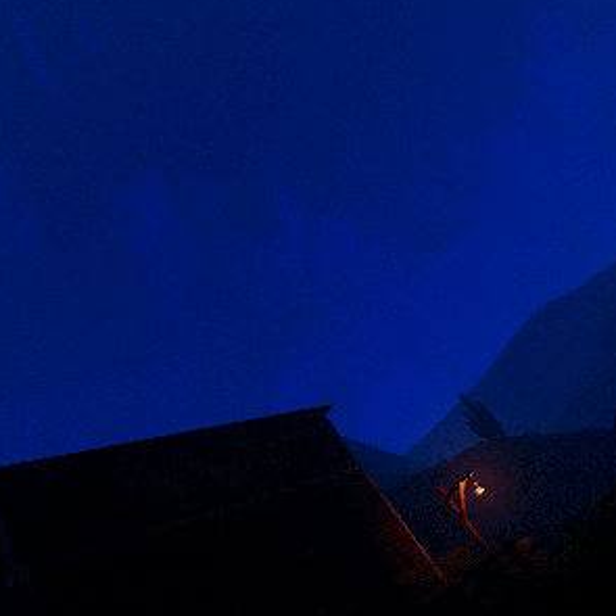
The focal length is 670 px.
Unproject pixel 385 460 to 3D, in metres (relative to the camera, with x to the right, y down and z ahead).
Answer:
(7.04, 14.18, 59.52)

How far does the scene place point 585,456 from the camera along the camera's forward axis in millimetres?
37263

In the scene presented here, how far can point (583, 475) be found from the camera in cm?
3478

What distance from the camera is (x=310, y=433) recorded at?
737 inches

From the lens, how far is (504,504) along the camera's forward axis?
32.4 metres

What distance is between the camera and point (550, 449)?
36.9 metres

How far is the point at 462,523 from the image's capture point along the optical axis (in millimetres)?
17700

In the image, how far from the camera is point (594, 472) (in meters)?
35.0

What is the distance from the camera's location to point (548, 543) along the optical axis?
24489 millimetres

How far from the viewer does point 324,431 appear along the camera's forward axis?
19133mm

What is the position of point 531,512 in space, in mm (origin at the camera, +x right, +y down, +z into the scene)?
(10925, 10105, 31367)
